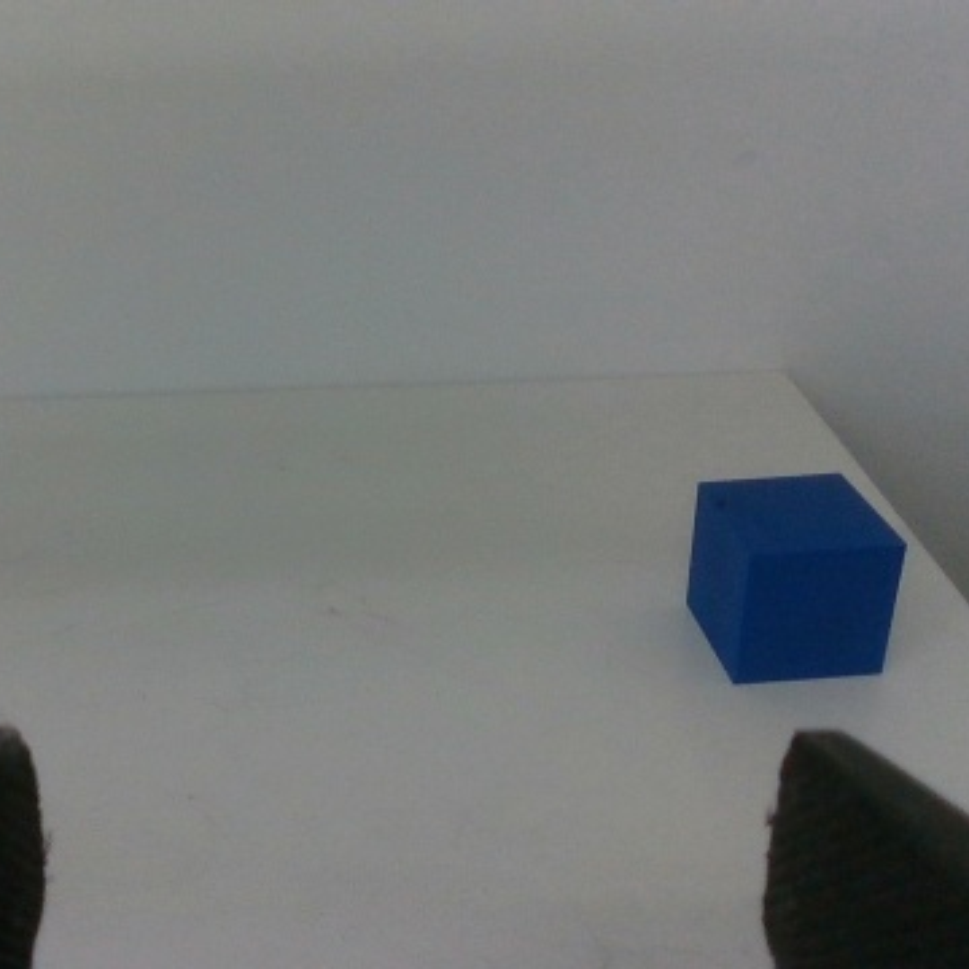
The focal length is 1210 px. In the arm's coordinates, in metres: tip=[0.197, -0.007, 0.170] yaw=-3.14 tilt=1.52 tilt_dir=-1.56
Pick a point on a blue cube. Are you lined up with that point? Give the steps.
Blue cube: at (798, 571)
Where the gripper would land if it went straight down: below the picture
Gap right in the picture ≈ 0.127 m
Gap up in the picture ≈ 0.245 m
Picture right, in the arm's axes = (cos(yaw), sin(yaw)) = (cos(-3.14), sin(-3.14)) = (-1.000, -0.002)
Picture up, in the arm's axes = (-sin(yaw), cos(yaw)) = (0.002, -1.000)
Move = gap right · picture right + gap up · picture up = 0.127 · (-1.000, -0.002) + 0.245 · (0.002, -1.000) = (-0.127, -0.245) m
New position = tip + move = (0.197, -0.007) + (-0.127, -0.245) = (0.070, -0.252) m
Length of the move = √((-0.127)² + (-0.245)²) = 0.276 m
Lined up (within 0.02 m)? 0.276 ≥ 0.02, so no
